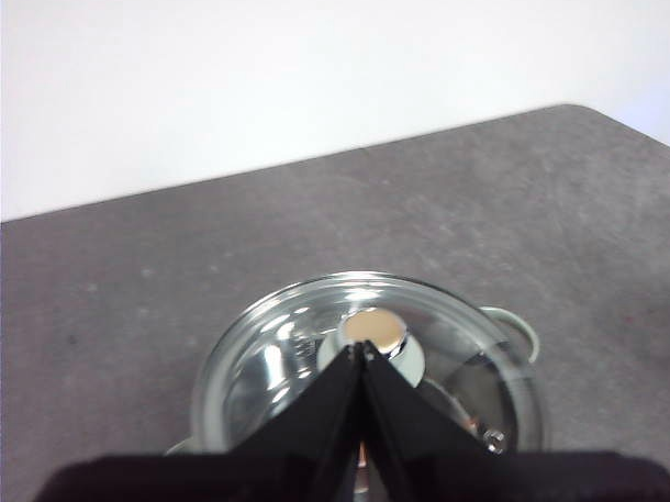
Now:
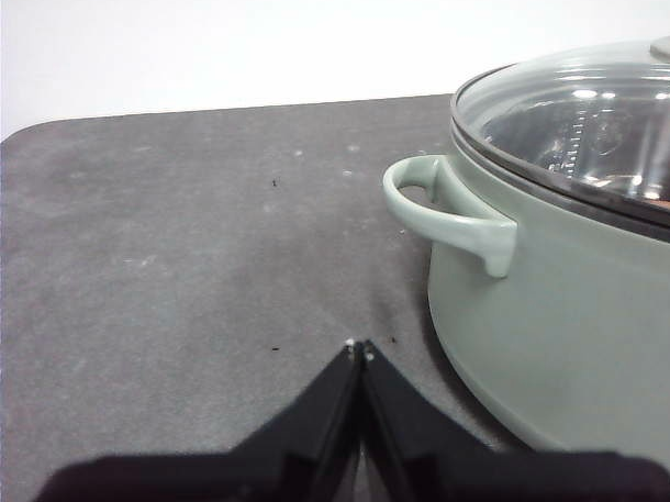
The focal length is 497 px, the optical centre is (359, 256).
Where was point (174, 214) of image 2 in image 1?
out of view
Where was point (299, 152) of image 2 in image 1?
[92, 287]
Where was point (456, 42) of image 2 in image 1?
[235, 133]
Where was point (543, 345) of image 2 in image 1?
out of view
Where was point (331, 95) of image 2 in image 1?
[119, 192]
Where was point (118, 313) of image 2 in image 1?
out of view
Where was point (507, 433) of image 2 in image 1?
out of view
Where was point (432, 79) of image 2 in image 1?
[219, 165]
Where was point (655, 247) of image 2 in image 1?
out of view
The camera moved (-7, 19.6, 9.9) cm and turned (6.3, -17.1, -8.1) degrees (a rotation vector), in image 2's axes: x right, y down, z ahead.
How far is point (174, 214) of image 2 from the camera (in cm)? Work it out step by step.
In image 1: out of view, so can't triangulate
Depth by eye ~ 45.3 cm
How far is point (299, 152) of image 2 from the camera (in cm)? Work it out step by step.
In image 1: (92, 287)
Lens distortion: small
With the camera's turn undone = (92, 287) rotated by (-6.3, 17.1, 8.1) degrees = (254, 312)
Disparity in y = 312 - 152 = 160 px
Pixels from centre = 312 - 256 = 56 px
Depth = (focal length * move down - pixels from centre * move ahead) / disparity = (497 * 19.6 - 56 * 9.9) / 160 = (9741.2 - 554.4) / 160 = 9186.8 / 160 = 57.4 cm
